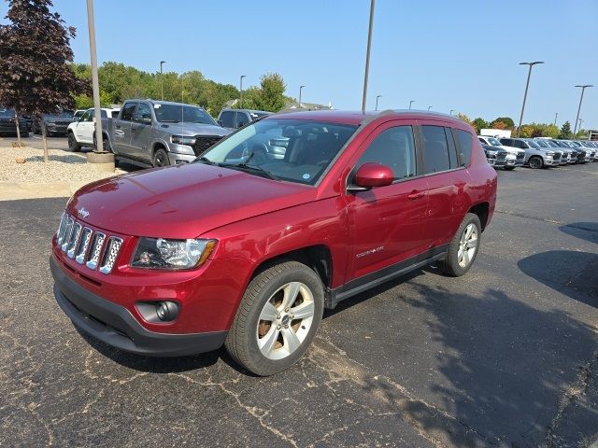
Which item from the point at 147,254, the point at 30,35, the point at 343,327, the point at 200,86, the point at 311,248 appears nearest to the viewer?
the point at 147,254

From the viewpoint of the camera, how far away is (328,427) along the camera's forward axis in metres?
2.62

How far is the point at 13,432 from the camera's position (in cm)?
244

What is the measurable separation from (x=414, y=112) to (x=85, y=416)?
12.1ft

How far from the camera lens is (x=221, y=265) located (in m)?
2.60

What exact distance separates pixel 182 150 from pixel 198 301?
761cm

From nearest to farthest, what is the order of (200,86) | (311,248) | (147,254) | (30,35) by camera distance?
(147,254) → (311,248) → (30,35) → (200,86)

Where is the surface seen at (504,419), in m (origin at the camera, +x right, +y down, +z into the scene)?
(1.26, 1.21, 2.79)

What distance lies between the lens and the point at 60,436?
2432 millimetres

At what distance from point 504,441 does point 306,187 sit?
1979mm

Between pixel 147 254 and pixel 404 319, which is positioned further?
pixel 404 319

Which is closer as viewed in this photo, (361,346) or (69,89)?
(361,346)

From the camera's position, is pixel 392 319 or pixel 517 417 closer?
pixel 517 417

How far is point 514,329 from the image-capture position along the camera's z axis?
13.5 feet

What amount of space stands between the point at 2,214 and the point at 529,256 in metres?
8.00

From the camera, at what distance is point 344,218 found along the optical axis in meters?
3.28

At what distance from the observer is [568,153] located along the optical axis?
30.7 meters

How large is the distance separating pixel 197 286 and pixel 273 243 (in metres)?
0.54

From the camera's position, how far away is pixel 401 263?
4145mm

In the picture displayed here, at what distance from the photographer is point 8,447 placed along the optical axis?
7.66ft

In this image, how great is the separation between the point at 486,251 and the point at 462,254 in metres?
1.65

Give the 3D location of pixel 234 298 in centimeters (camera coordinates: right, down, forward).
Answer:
(-38, 44, 271)

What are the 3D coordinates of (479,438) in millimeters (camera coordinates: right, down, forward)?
(1043, 1237, 2615)
